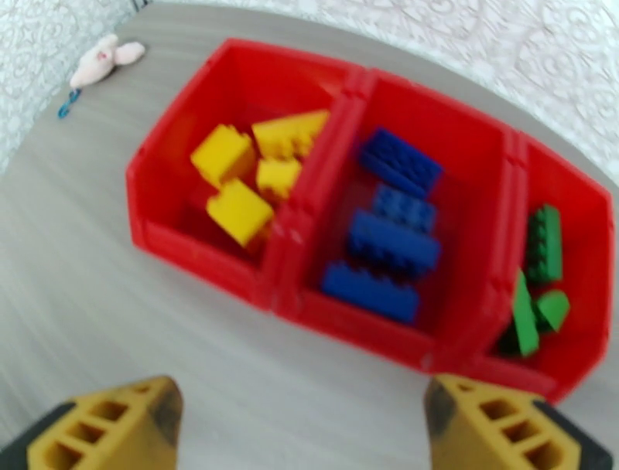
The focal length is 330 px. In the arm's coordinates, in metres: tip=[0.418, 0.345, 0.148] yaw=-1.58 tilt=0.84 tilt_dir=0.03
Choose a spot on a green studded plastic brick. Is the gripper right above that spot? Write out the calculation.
Green studded plastic brick: pixel (545, 252)
Spot straight below the gripper: (320, 373)
Offset right in the picture ≈ 0.185 m
Offset up in the picture ≈ 0.074 m
Picture right, in the arm's axes = (cos(yaw), sin(yaw)) = (cos(-1.58), sin(-1.58)) = (-0.009, -1.000)
Picture up, in the arm's axes = (-sin(yaw), cos(yaw)) = (1.000, -0.009)
Move = offset right · picture right + offset up · picture up = 0.185 · (-0.009, -1.000) + 0.074 · (1.000, -0.009) = (0.072, -0.186) m
Target = tip + move = (0.418, 0.345) + (0.072, -0.186) = (0.490, 0.159) m
Distance to move = √(0.072² + (-0.186)²) = 0.199 m
Lined up (within 0.02 m)? 0.199 ≥ 0.02, so no
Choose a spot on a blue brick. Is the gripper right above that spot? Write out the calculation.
Blue brick: pixel (357, 287)
Spot straight below the gripper: (320, 373)
Offset right in the picture ≈ 0.024 m
Offset up in the picture ≈ 0.055 m
Picture right, in the arm's axes = (cos(yaw), sin(yaw)) = (cos(-1.58), sin(-1.58)) = (-0.009, -1.000)
Picture up, in the arm's axes = (-sin(yaw), cos(yaw)) = (1.000, -0.009)
Move = offset right · picture right + offset up · picture up = 0.024 · (-0.009, -1.000) + 0.055 · (1.000, -0.009) = (0.055, -0.024) m
Target = tip + move = (0.418, 0.345) + (0.055, -0.024) = (0.473, 0.321) m
Distance to move = √(0.055² + (-0.024)²) = 0.060 m
Lined up (within 0.02 m)? 0.060 ≥ 0.02, so no
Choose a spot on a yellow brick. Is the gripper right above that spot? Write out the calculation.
Yellow brick: pixel (224, 157)
Spot straight below the gripper: (320, 373)
Offset right in the picture ≈ -0.069 m
Offset up in the picture ≈ 0.154 m
Picture right, in the arm's axes = (cos(yaw), sin(yaw)) = (cos(-1.58), sin(-1.58)) = (-0.009, -1.000)
Picture up, in the arm's axes = (-sin(yaw), cos(yaw)) = (1.000, -0.009)
Move = offset right · picture right + offset up · picture up = -0.069 · (-0.009, -1.000) + 0.154 · (1.000, -0.009) = (0.155, 0.068) m
Target = tip + move = (0.418, 0.345) + (0.155, 0.068) = (0.573, 0.413) m
Distance to move = √(0.155² + 0.068²) = 0.169 m
Lined up (within 0.02 m)? 0.169 ≥ 0.02, so no
